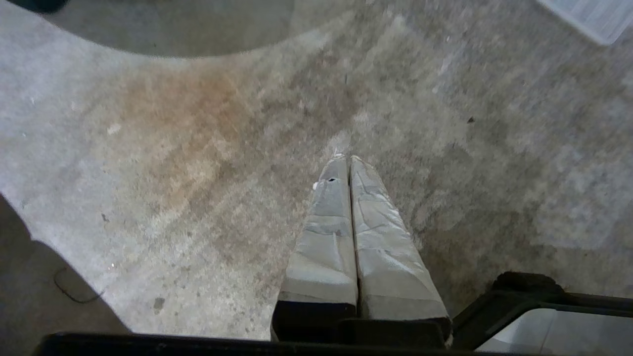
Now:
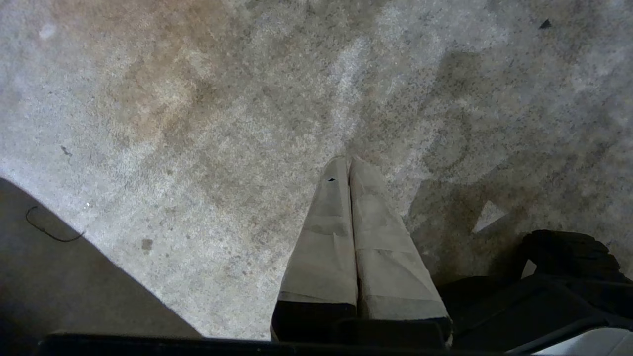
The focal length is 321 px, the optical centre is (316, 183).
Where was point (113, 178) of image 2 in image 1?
[140, 240]
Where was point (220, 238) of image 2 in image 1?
[227, 295]
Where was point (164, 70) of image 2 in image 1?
[196, 154]
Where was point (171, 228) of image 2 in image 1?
[184, 286]
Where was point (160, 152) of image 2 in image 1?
[184, 217]
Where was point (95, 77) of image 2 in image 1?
[142, 160]
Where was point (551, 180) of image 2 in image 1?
[503, 233]
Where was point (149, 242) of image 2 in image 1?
[161, 301]
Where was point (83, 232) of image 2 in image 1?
[101, 293]
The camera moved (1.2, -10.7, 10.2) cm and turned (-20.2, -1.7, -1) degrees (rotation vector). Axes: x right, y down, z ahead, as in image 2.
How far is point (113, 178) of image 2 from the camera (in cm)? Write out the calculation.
Same point in image 1: (140, 240)
Lens distortion: small
Corrected for the turn = (140, 240) rotated by (20.2, 1.7, 1) degrees = (152, 123)
Parallax in y = 123 − 178 = -55 px
Pixels from centre = 123 − 183 = -60 px
Depth = (focal length × move down − pixels from centre × move ahead) / parallax = (321 × (-10.7) − (-60) × 10.2) / (-55) = (-3434.7 − (-612)) / (-55) = -2822.7 / (-55) = 51.3 cm
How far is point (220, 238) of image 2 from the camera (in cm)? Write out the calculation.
Same point in image 1: (227, 295)
Lens distortion: small
Corrected for the turn = (227, 295) rotated by (20.2, 1.7, 1) degrees = (241, 176)
Parallax in y = 176 − 238 = -62 px
Pixels from centre = 176 − 183 = -7 px
Depth = (focal length × move down − pixels from centre × move ahead) / parallax = (321 × (-10.7) − (-7) × 10.2) / (-62) = (-3434.7 − (-71.4)) / (-62) = -3363.3 / (-62) = 54.2 cm
